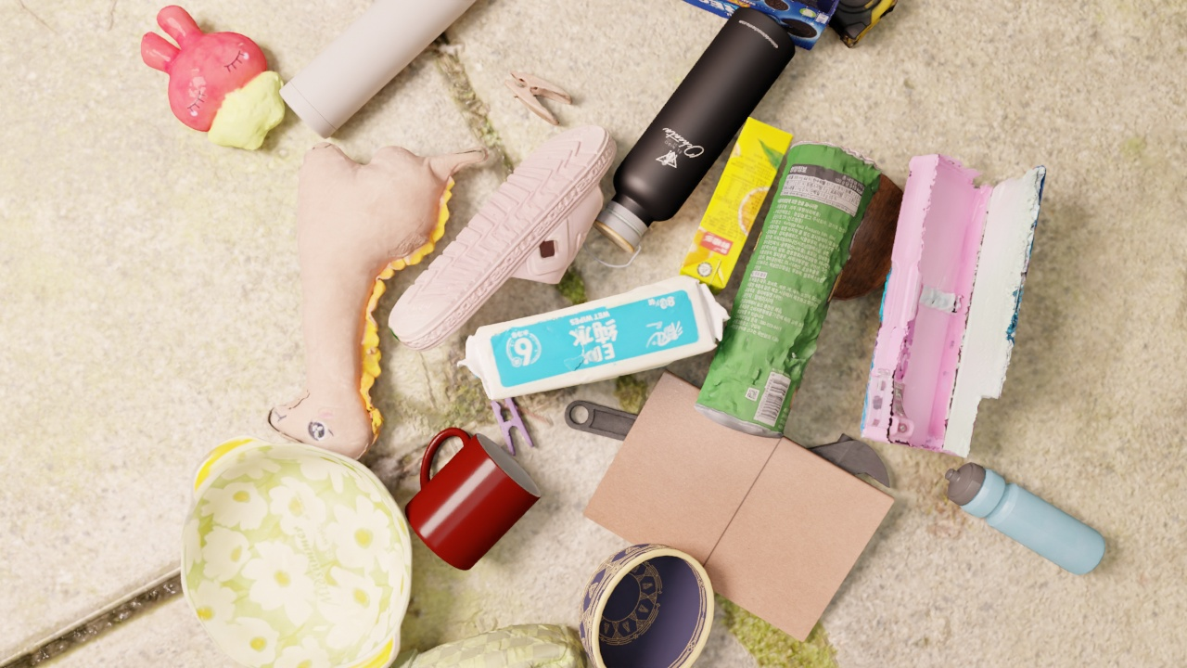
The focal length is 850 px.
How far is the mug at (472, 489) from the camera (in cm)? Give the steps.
Opposite edges: (504, 450), (419, 537)
Real size ≈ 9.9 cm
Apparent size = √((504 - 419)² + (537 - 450)²) = 122 px
Depth = focal length · real size / apparent size = 850 · 9.9 / 122 = 69.0 cm
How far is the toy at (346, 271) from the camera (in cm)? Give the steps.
Opposite edges: (400, 146), (282, 435)
Real size ≈ 25.6 cm
Apparent size = √((400 - 282)² + (435 - 146)²) = 312 px
Depth = focal length · real size / apparent size = 850 · 25.6 / 312 = 69.7 cm
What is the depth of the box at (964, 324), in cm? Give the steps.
Opposite edges: (972, 169), (917, 447)
Real size ≈ 21.8 cm
Apparent size = √((972 - 917)² + (447 - 169)²) = 283 px
Depth = focal length · real size / apparent size = 850 · 21.8 / 283 = 65.5 cm
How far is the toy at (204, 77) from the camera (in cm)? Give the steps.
Opposite edges: (144, 34), (280, 122)
Real size ≈ 13.7 cm
Apparent size = √((280 - 144)² + (122 - 34)²) = 162 px
Depth = focal length · real size / apparent size = 850 · 13.7 / 162 = 71.9 cm
